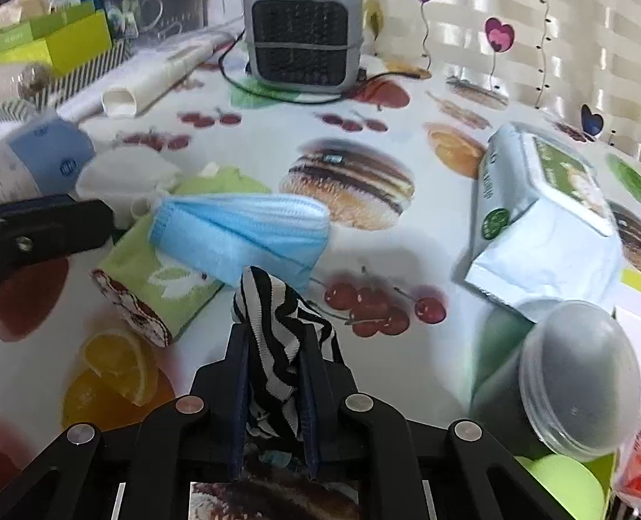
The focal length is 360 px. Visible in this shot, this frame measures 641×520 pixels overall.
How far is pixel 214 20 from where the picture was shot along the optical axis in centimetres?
58.0

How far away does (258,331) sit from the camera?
0.362ft

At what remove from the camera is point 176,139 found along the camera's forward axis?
0.944 feet

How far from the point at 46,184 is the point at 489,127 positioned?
1.367 feet

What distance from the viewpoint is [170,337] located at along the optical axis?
0.158 meters

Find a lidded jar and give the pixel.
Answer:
(572,379)

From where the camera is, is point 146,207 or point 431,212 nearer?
point 146,207

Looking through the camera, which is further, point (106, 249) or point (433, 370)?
point (106, 249)

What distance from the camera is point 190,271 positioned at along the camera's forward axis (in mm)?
167

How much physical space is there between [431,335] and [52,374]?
0.208 meters

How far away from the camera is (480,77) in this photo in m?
0.431

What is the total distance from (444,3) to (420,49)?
0.084 meters

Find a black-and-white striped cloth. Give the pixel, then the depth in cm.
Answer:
[271, 315], 11.3 cm

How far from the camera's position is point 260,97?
1.134ft

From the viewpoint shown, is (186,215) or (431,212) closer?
(186,215)

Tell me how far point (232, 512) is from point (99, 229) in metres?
0.128

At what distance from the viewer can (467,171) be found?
282mm

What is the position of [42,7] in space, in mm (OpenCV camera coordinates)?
(-434, -416, 331)

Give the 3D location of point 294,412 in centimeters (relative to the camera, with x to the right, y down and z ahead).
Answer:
(-0.7, 5.0, 10.9)
